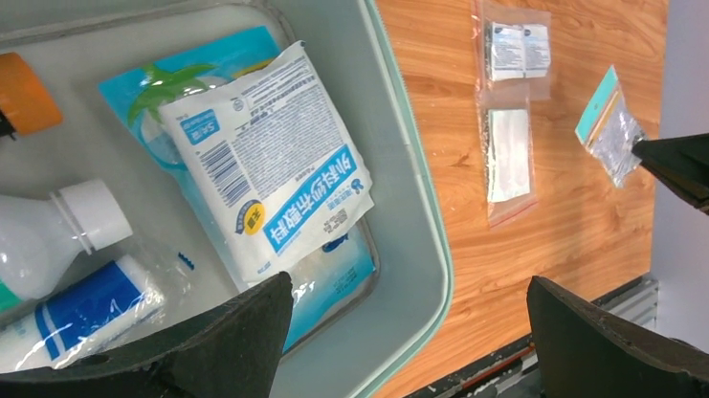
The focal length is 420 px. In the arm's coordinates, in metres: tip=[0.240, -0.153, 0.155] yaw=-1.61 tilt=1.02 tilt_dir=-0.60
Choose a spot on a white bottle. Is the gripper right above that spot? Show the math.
White bottle: pixel (52, 229)
Going straight down, the gripper lands at: (286, 251)
Gap right in the picture ≈ -0.098 m
Gap up in the picture ≈ 0.016 m
Picture right, in the arm's axes = (cos(yaw), sin(yaw)) = (cos(-1.61), sin(-1.61)) = (-0.039, -0.999)
Picture up, in the arm's axes = (-sin(yaw), cos(yaw)) = (0.999, -0.039)
Move = gap right · picture right + gap up · picture up = -0.098 · (-0.039, -0.999) + 0.016 · (0.999, -0.039) = (0.020, 0.097) m
Goal = tip + move = (0.240, -0.153) + (0.020, 0.097) = (0.260, -0.056) m
Distance to move = √(0.020² + 0.097²) = 0.099 m
Lined up (within 0.02 m)? 0.099 ≥ 0.02, so no
